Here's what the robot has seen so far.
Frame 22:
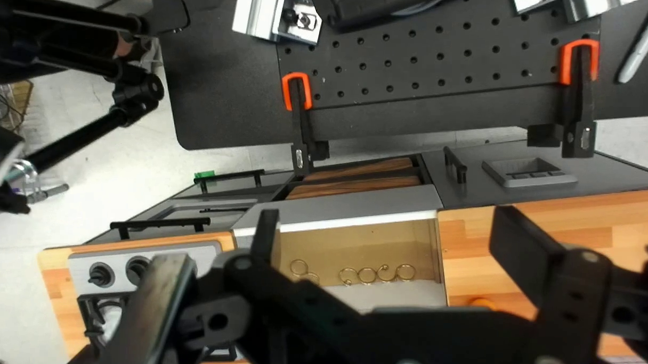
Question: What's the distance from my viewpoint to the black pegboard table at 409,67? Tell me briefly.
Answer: Depth: 16.8 inches.

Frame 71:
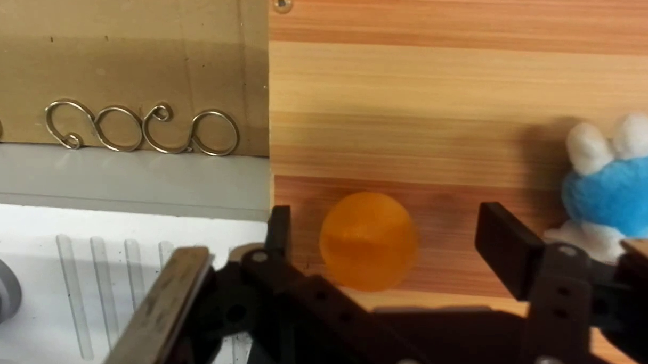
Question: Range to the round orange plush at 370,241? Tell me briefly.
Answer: Roughly 7.5 inches from the viewpoint.

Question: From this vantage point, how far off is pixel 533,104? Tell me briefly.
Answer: About 7.2 inches.

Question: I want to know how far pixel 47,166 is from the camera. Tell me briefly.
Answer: Roughly 10.6 inches.

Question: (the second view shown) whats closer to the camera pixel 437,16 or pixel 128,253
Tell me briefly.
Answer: Looks like pixel 437,16.

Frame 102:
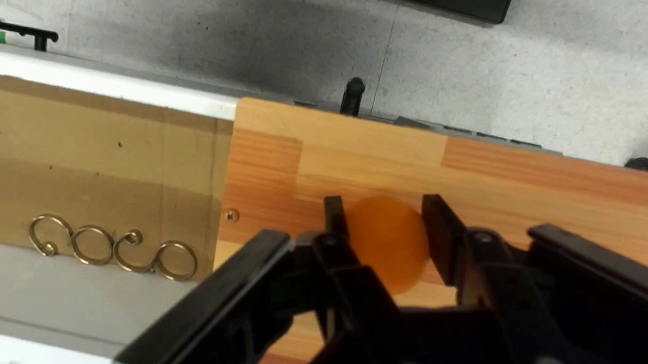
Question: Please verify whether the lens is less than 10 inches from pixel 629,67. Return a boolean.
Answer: false

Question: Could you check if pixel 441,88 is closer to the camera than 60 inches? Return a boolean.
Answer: true

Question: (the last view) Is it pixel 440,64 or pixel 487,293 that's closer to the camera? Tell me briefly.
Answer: It looks like pixel 487,293 is nearer.

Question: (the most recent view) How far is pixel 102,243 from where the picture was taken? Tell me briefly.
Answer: Depth: 13.2 inches.

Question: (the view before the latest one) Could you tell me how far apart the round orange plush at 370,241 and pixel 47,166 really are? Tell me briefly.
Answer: My estimate is 9.1 inches.

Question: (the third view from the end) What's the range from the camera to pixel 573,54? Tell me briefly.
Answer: 15.0 inches.

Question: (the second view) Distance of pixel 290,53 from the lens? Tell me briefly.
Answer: 7.4 inches, roughly.

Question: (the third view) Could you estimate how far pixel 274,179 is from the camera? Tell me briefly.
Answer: Looks like 9.0 inches.

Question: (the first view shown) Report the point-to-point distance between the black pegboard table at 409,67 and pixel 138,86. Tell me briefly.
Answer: It's about 12.1 inches.

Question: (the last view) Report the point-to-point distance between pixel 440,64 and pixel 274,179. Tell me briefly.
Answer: Roughly 25.7 inches in a straight line.

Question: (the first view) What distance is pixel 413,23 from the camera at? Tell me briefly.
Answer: Approximately 16.3 inches.

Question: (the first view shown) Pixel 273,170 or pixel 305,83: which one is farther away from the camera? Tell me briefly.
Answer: Pixel 273,170 lies farther out.

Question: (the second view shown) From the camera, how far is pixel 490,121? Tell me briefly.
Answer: It's about 7.4 inches away.

